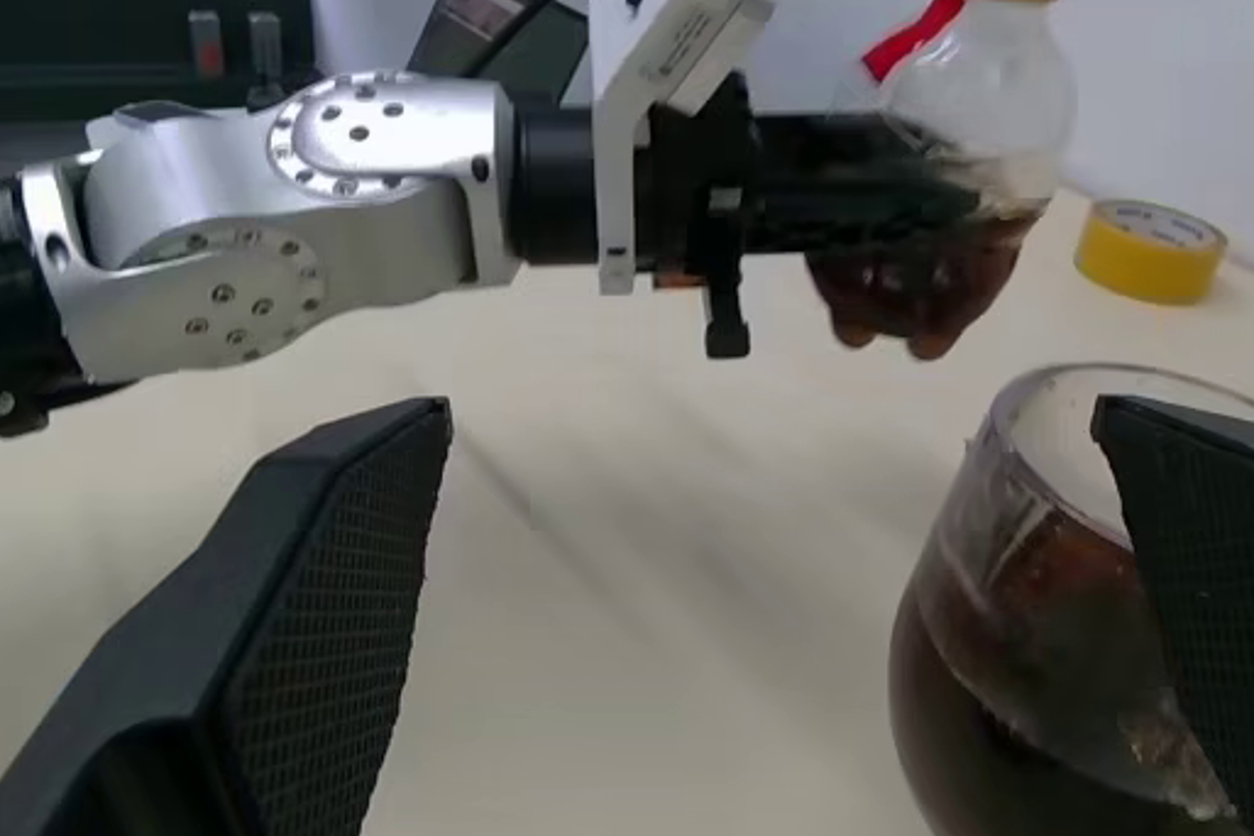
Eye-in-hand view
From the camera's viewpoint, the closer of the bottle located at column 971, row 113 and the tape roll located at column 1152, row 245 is the bottle.
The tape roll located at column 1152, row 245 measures 8.8 centimeters across.
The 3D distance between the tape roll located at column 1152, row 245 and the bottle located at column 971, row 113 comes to 42.1 centimeters.
